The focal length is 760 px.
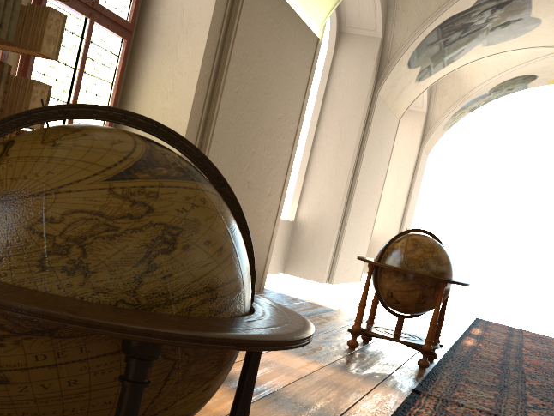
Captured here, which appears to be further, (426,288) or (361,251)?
(361,251)

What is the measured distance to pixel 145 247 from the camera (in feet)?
5.69

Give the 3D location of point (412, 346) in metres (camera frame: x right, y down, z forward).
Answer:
(1.44, 1.46, 7.98)

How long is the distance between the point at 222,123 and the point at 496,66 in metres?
14.8

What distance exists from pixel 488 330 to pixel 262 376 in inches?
354

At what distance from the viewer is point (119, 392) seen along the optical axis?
1724mm

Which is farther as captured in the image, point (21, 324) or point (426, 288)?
point (426, 288)

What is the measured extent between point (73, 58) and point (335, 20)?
29.6 feet

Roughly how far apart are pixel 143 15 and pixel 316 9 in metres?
3.39

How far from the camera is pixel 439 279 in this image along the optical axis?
7.86m

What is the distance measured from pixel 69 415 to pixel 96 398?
0.26ft

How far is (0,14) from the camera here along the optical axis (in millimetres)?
4108

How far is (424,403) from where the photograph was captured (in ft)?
19.9

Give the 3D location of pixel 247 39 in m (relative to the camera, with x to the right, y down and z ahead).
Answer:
(-0.35, -2.02, 9.28)

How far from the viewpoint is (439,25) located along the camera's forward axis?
1602 centimetres

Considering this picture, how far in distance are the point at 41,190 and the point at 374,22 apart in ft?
48.4

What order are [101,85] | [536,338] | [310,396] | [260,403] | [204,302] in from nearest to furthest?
[204,302] → [260,403] → [310,396] → [101,85] → [536,338]

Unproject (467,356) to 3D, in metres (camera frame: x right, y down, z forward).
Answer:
(2.43, 1.89, 9.59)

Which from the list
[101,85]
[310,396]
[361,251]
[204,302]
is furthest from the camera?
[361,251]

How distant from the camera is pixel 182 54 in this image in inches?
337

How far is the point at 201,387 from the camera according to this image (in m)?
1.89

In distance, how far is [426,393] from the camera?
6.47 m

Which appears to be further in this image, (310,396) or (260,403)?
(310,396)
